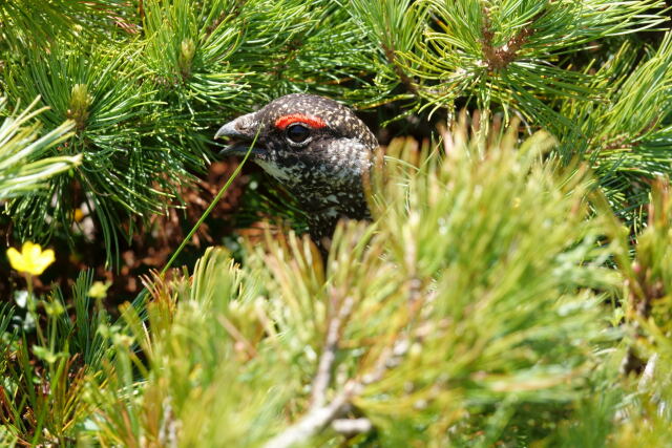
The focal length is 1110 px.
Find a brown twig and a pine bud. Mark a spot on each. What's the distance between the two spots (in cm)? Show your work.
Brown twig: pixel (330, 354), depth ≈ 31.9 cm
Pine bud: pixel (79, 105), depth ≈ 46.8 cm
Gap in the image plane ≈ 13.7 cm
Depth gap = 46.8 - 31.9 = 14.9 cm
Distance = √(gap in the image plane² + depth gap²) = √(13.7² + 14.9²) = 20.2 cm
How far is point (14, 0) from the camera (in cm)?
47.2
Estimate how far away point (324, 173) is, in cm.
57.2
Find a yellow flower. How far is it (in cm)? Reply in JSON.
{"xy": [30, 258], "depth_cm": 37.5}
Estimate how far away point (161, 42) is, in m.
0.486
